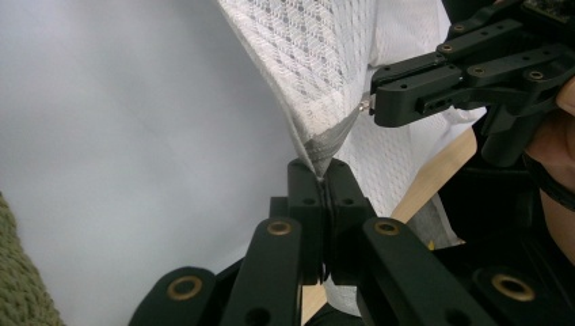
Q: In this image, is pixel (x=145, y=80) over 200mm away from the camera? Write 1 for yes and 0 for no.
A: 0
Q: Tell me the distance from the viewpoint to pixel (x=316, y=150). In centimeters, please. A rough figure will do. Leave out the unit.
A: 11
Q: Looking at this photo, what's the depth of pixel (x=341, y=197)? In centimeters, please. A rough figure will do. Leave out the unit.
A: 8
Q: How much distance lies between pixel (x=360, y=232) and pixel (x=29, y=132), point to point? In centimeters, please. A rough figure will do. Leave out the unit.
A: 15
